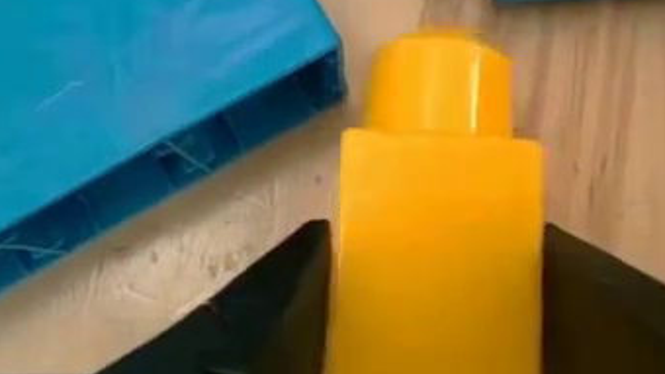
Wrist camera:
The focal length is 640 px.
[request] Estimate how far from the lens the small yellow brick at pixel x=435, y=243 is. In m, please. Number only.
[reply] 0.10
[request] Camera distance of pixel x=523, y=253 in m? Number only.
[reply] 0.09
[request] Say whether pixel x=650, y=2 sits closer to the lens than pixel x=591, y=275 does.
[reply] No
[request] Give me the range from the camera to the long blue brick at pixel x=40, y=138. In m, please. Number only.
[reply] 0.10
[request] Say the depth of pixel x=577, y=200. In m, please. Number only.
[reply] 0.12
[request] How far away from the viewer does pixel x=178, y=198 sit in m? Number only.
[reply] 0.13
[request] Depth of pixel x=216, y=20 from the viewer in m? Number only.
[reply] 0.10
